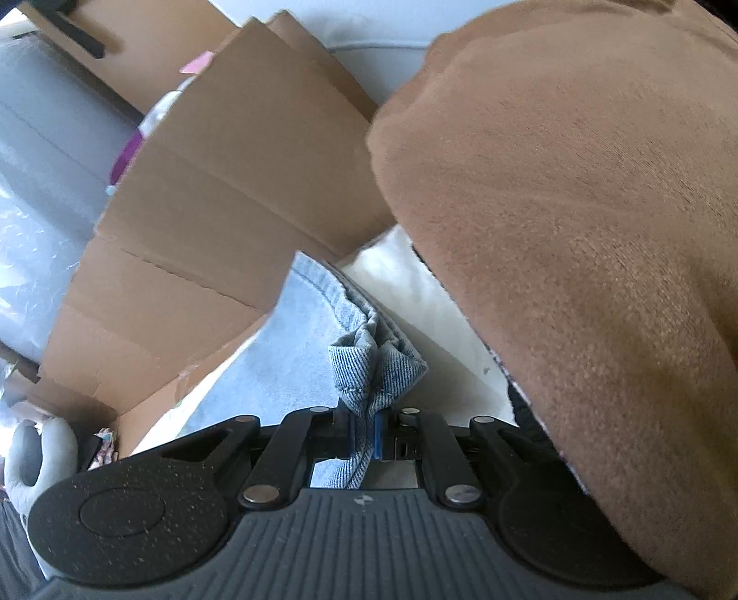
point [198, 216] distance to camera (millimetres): 268
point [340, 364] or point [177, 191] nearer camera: point [340, 364]
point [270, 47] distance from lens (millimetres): 167
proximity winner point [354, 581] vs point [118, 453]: point [354, 581]
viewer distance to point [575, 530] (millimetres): 41
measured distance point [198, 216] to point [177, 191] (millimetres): 32
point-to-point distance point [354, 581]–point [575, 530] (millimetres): 38
